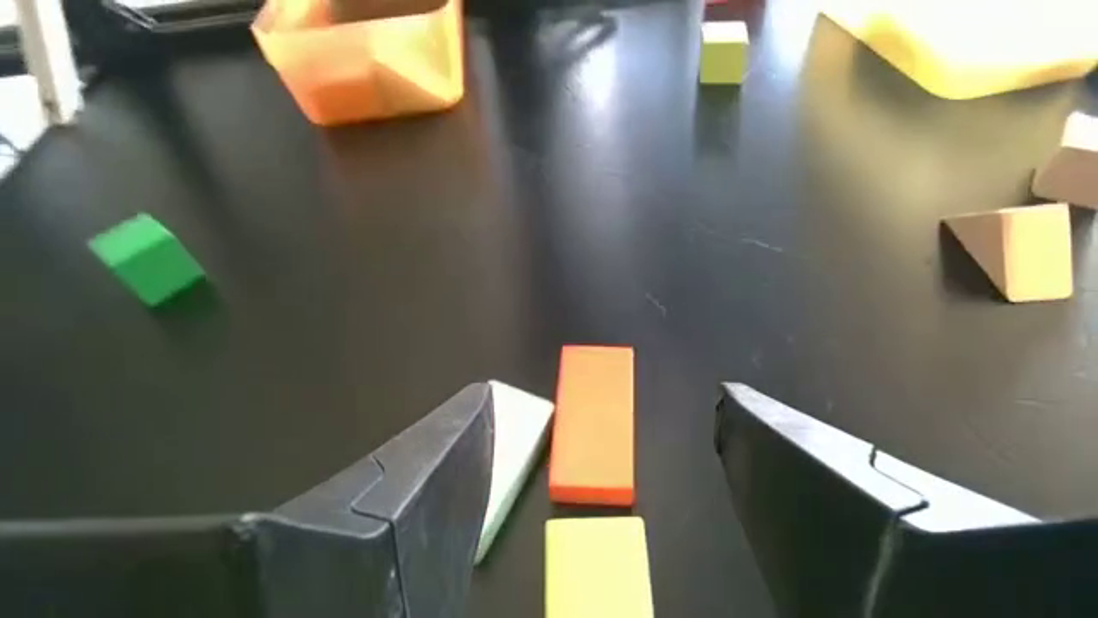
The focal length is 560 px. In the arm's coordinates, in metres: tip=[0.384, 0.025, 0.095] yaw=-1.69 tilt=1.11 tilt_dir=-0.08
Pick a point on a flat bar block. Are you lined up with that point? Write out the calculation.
Flat bar block: pixel (594, 423)
Spot straight below the gripper: (618, 548)
Gap right in the image: about -0.006 m
Gap up in the image: about 0.050 m
Image right, in the arm's axes = (cos(yaw), sin(yaw)) = (cos(-1.69), sin(-1.69)) = (-0.119, -0.993)
Image up, in the arm's axes = (-sin(yaw), cos(yaw)) = (0.993, -0.119)
Move = gap right * image right + gap up * image up = -0.006 * (-0.119, -0.993) + 0.050 * (0.993, -0.119) = (0.050, 0.000) m
Goal = tip + move = (0.384, 0.025) + (0.050, 0.000) = (0.434, 0.025) m
Length of the move = sqrt(0.050^2 + 0.000^2) = 0.050 m
Lined up (within 0.02 m)? 0.050 >= 0.02, so no
